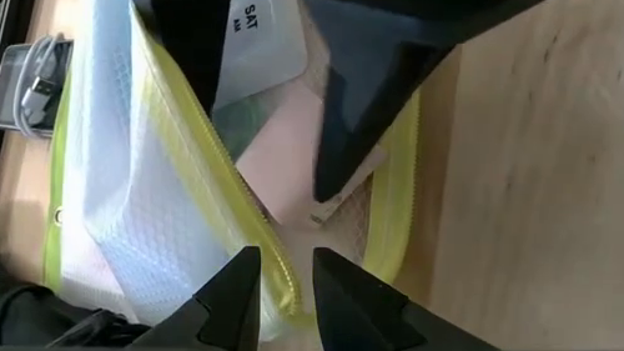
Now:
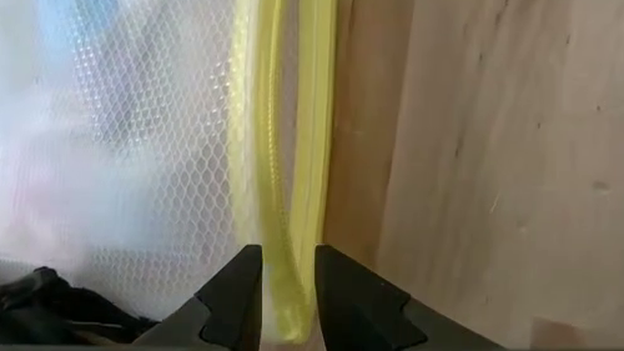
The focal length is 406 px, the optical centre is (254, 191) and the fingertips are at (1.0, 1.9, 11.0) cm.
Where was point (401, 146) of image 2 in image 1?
[452, 180]
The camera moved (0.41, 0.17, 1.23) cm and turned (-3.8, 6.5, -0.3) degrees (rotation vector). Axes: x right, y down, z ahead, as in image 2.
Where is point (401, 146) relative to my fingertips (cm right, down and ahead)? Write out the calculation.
Same point in image 1: (452, 180)
Lens distortion: small
With the camera's turn undone = (452, 180) rotated by (3.8, -6.5, 0.3) degrees = (398, 155)
Shift in y = 155 − 146 = 9 px, too small to triangulate
Estimated depth ≈ 13.6 cm
Right of the camera = (x − centre x) × depth ÷ focal length = (401 − 254) × 13.6 ÷ 406 = 4.9 cm
Down from the camera = (y − centre y) × depth ÷ focal length = (146 − 191) × 13.6 ÷ 406 = -1.5 cm
From the fingertips = (right, down, depth) − fingertips = (4.9, -1.5, 13.6) − (1.0, 1.9, 11.0) = (3.9, -3.4, 2.6) cm
Between the fingers? no
